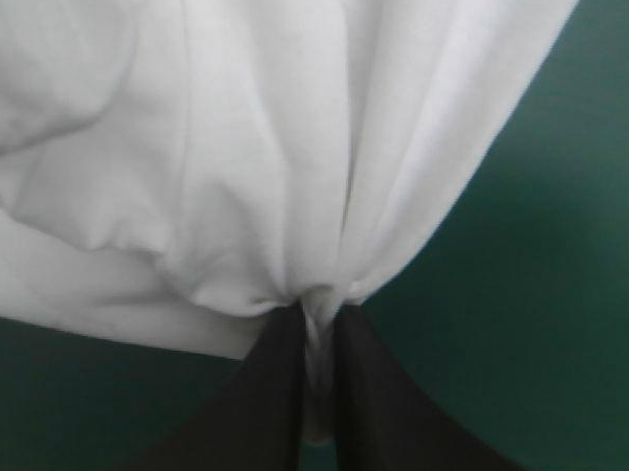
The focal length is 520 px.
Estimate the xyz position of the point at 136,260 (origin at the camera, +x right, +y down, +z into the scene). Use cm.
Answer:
(-4.0, 0.5, 11.6)

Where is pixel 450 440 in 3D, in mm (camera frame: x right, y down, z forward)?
(18, 27, 71)

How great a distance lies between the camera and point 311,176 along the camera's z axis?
105mm

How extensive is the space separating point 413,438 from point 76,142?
0.266 feet

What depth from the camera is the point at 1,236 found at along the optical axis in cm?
11.1

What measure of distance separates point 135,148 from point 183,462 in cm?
6.3

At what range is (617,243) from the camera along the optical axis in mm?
109

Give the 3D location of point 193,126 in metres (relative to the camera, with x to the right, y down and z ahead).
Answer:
(-0.024, -0.022, 0.102)

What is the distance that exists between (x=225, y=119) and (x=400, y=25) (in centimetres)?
3.8

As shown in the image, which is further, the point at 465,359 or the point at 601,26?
the point at 465,359

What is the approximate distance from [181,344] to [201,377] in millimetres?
14

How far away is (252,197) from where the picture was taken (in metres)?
0.11

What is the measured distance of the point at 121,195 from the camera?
107 millimetres

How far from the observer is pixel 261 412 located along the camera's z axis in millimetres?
77

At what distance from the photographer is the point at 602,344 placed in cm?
12.0

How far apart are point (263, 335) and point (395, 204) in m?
0.04

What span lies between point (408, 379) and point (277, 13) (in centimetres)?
6.9

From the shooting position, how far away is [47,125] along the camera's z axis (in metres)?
0.10

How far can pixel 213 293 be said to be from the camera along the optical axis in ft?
0.38
